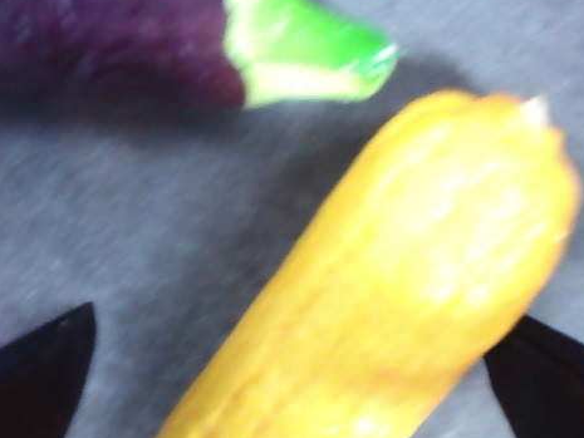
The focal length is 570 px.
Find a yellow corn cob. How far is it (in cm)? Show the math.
Location: (378, 329)
Endpoints: (283, 265), (452, 387)
Size in the image = sqrt((452 - 283)^2 + (387 - 265)^2) = 208 px
Real size: about 3.8 cm
Depth = focal length * real size / size in the image = 570 * 3.8 / 208 = 10.4 cm
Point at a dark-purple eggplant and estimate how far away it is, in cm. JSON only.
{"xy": [40, 15], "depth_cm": 10.6}
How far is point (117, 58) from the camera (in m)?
0.107
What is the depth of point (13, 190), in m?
0.145
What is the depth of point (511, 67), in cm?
13.1
